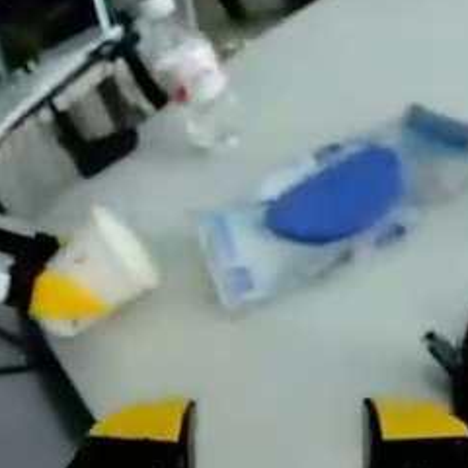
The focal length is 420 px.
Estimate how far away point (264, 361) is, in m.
0.23
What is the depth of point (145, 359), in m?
0.26
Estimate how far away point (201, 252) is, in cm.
32.4
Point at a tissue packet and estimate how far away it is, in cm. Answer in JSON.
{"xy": [256, 266], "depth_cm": 27.4}
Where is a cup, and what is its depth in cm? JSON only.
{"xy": [104, 270], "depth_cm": 25.3}
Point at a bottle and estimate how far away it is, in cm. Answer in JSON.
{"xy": [182, 59], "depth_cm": 36.7}
